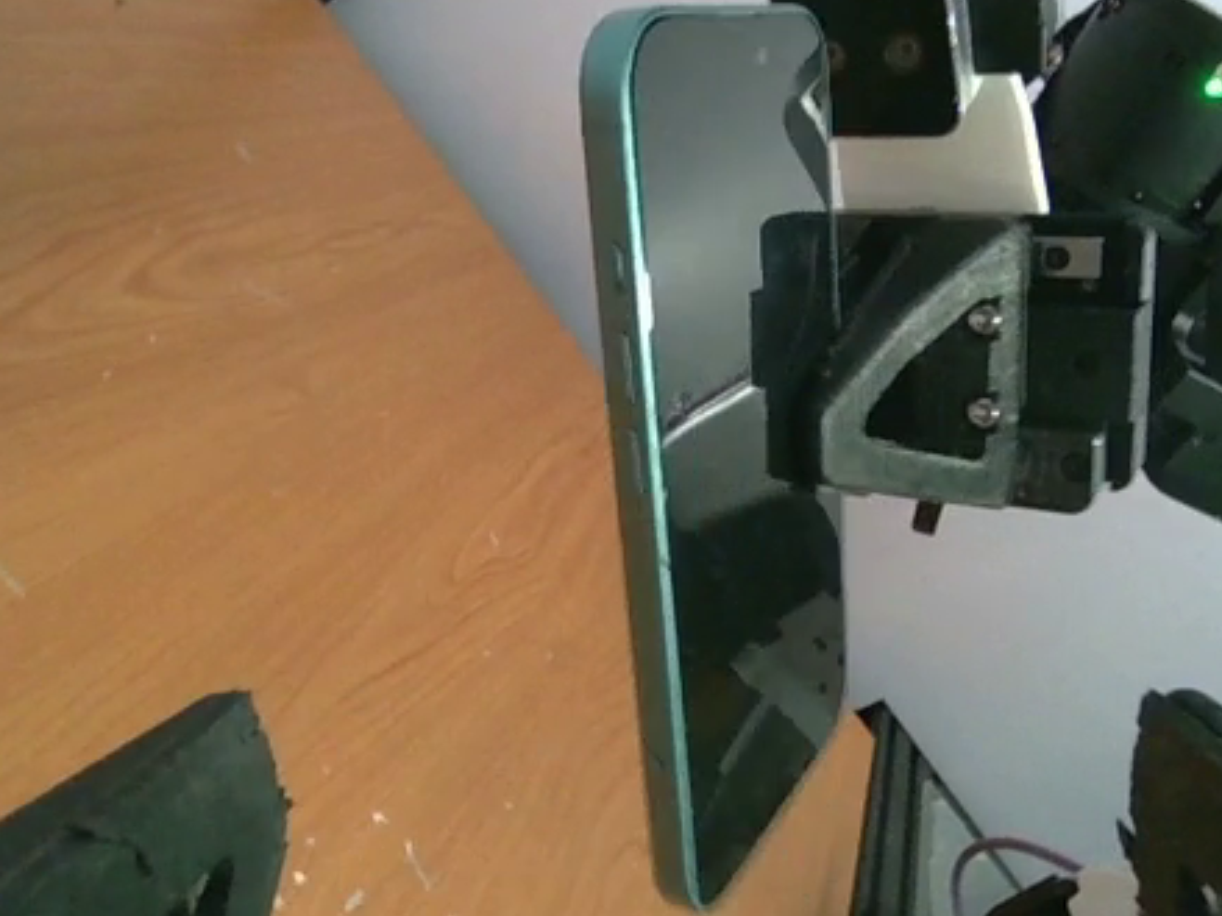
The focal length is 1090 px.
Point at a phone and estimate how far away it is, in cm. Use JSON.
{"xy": [702, 96], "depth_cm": 15.9}
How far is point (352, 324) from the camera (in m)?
0.59
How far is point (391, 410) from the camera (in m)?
0.58
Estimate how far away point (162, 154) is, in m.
0.55
